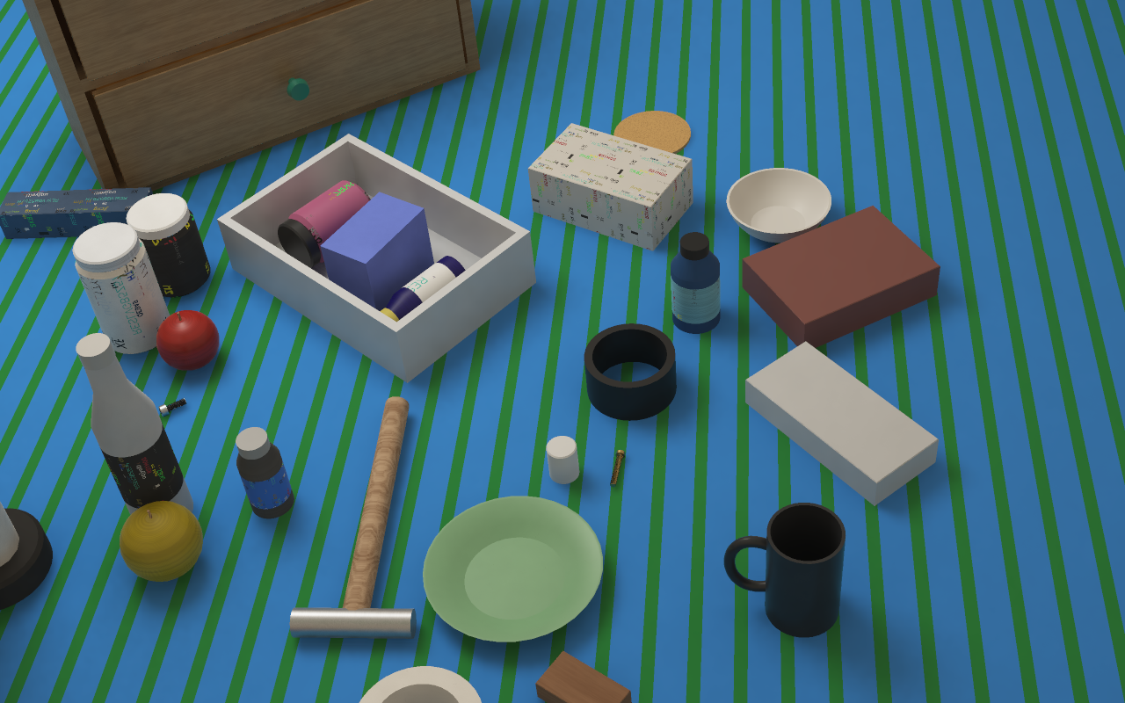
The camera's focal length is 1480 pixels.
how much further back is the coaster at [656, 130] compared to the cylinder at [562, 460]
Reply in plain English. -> 1.4 ft, approximately.
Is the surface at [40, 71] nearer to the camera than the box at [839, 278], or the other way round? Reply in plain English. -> The box at [839, 278], I think.
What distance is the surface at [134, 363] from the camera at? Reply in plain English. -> Approximately 5.3 ft.
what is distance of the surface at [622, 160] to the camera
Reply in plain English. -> The camera is 5.6 ft from the surface at [622, 160].
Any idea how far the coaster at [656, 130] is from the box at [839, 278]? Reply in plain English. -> They're about 1.3 ft apart.
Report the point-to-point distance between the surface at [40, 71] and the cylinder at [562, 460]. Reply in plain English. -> Straight line: 3.6 ft.
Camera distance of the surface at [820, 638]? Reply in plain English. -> It's roughly 4.3 ft from the lens.
